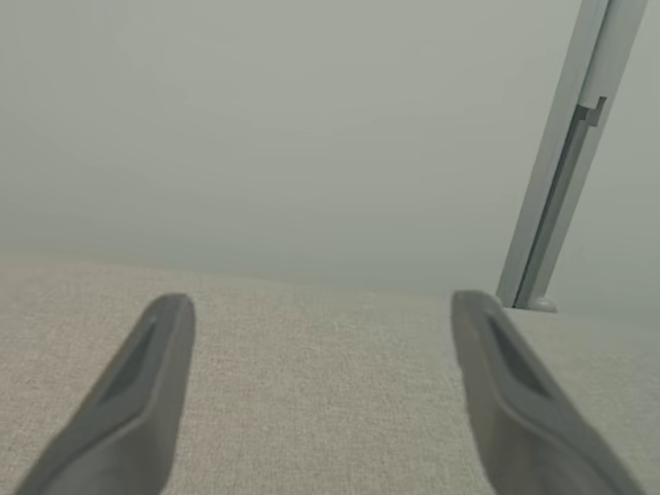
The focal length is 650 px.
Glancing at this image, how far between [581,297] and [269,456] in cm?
65.8

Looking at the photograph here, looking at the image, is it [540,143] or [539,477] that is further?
[540,143]

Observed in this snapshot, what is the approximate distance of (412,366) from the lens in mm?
411

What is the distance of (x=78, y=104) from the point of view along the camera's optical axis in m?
0.70

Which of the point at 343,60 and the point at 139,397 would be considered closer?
the point at 139,397

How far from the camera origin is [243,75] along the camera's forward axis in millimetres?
699

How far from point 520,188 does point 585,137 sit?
97mm

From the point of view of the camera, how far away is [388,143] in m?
0.74

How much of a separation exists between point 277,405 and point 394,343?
0.11 meters

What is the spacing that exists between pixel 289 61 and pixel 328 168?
127 millimetres

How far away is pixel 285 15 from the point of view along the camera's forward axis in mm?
677

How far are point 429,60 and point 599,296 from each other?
40.0cm

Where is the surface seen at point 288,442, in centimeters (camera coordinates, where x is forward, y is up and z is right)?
(32.9, -9.6, -2.1)

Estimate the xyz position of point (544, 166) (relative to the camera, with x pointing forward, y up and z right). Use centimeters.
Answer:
(77.9, 9.6, 25.4)

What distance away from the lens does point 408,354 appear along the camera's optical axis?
425mm

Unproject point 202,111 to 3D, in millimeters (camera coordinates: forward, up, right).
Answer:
(711, 148, -139)

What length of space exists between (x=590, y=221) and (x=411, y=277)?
23.8 cm

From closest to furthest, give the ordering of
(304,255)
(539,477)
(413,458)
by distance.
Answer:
1. (539,477)
2. (413,458)
3. (304,255)

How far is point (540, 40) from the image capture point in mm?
712

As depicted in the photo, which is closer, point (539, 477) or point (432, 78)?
point (539, 477)

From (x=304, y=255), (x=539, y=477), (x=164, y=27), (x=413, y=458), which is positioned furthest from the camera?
(x=304, y=255)

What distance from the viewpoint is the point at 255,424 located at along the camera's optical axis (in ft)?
1.11

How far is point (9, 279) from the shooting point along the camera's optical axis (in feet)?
1.49
